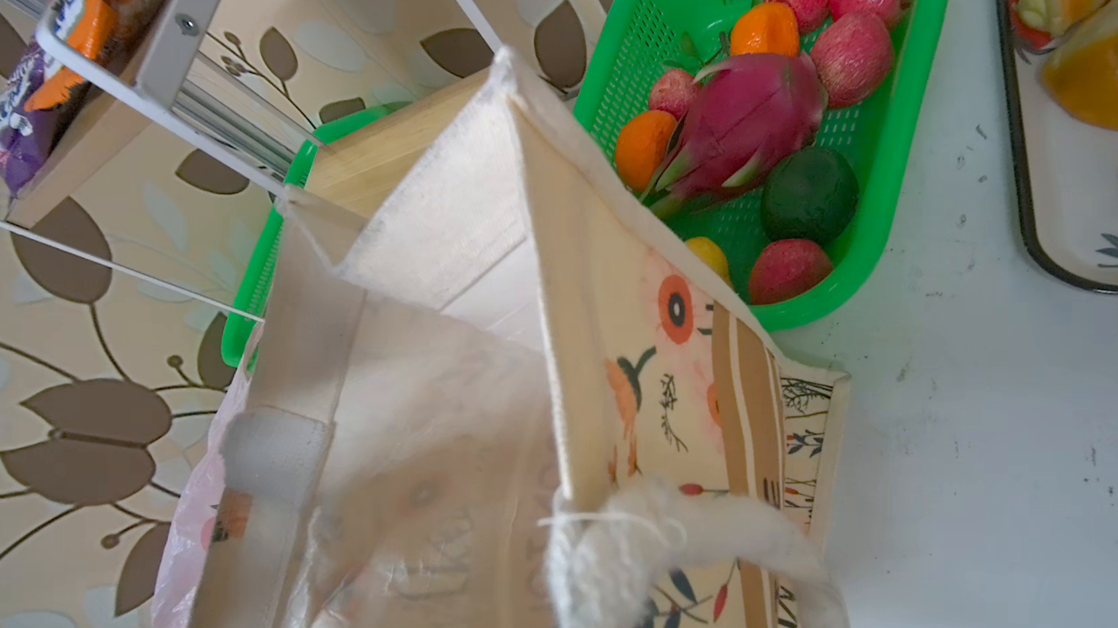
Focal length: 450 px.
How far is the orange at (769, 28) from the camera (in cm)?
37.1
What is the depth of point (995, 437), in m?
0.273
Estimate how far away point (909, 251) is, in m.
0.326
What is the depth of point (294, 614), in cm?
18.8
